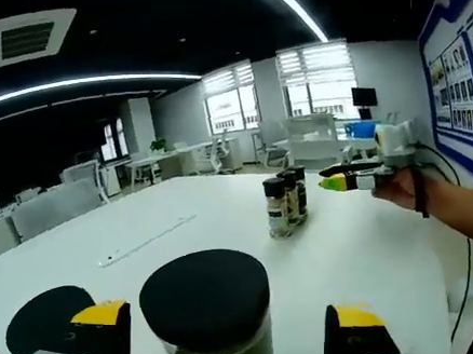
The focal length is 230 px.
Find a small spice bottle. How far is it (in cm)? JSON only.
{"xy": [273, 186], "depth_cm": 39.2}
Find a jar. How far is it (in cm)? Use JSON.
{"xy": [206, 300], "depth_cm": 12.1}
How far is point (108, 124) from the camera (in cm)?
542.4
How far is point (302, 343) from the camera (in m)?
0.193
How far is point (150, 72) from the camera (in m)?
3.943
